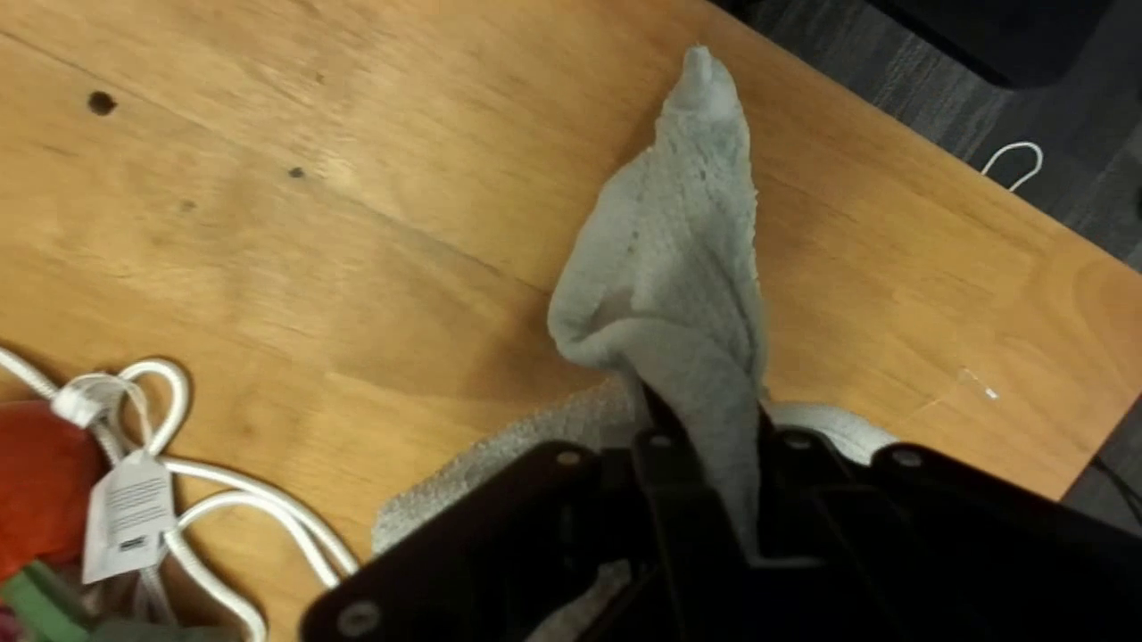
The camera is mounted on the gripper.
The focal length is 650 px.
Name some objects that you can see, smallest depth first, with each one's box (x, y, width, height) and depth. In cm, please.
red plush toy: [0, 401, 104, 183]; 25.8 cm
white rope: [0, 347, 359, 295]; 27.5 cm

